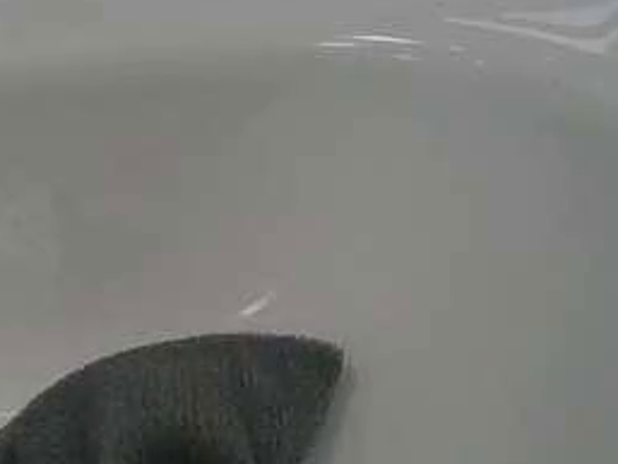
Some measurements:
Camera-to-spot at pixel (390, 80) range?
A: 0.481m
B: 2.056m
C: 0.232m
D: 0.994m
-> C
Could you estimate how far the spot at pixel (99, 143) is from the camera?
A: 0.442m
B: 0.246m
C: 0.137m
-> B
Could you estimate how far the spot at pixel (66, 357) is from the camera?
A: 0.279m
B: 0.085m
C: 0.187m
D: 0.126m
-> A
For this image, determine the depth of the spot at pixel (477, 39).
A: 0.147m
B: 0.093m
C: 0.233m
-> C
Depth to the spot at pixel (111, 104), please.
A: 0.345m
B: 0.241m
-> B
How far is the spot at pixel (27, 239) from me, looking through this camera?
A: 0.084m
B: 0.259m
C: 0.122m
D: 0.178m
-> B
depth from camera for the spot at pixel (328, 133)
A: 0.121m
B: 0.241m
C: 0.061m
-> B
